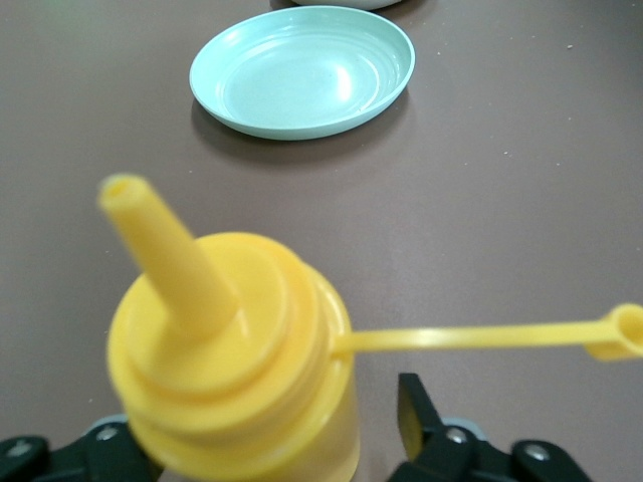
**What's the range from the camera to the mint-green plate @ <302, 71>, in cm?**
36.9 centimeters

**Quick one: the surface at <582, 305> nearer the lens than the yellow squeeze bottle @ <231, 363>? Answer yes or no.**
no

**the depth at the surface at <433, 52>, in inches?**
15.1 inches

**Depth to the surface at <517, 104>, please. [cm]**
32.9 centimeters

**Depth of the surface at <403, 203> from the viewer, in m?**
0.274 meters

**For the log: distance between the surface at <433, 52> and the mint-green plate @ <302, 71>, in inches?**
5.2 inches

